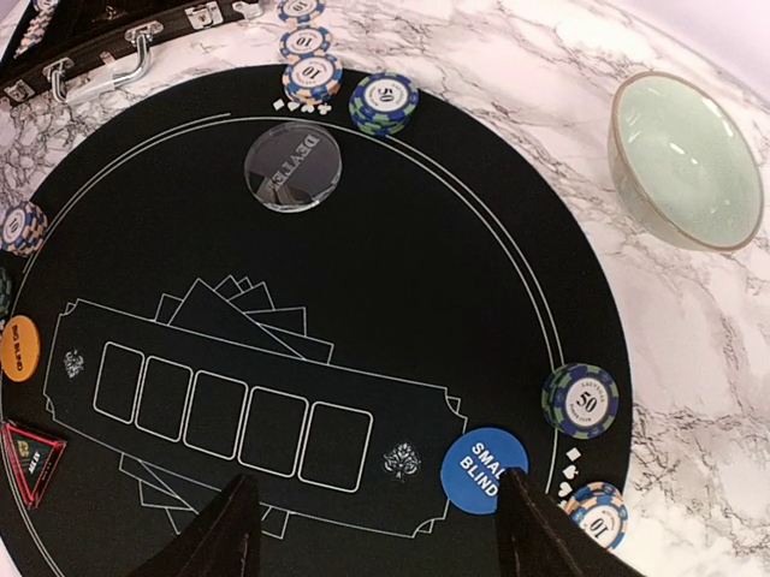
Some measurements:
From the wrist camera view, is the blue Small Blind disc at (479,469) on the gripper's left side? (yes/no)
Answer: No
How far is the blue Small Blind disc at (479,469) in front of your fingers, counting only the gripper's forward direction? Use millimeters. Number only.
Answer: 78
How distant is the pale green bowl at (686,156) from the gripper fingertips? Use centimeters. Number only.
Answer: 27.6
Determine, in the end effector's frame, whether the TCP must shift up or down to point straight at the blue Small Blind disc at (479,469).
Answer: down
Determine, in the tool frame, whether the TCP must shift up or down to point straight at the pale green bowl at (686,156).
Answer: up
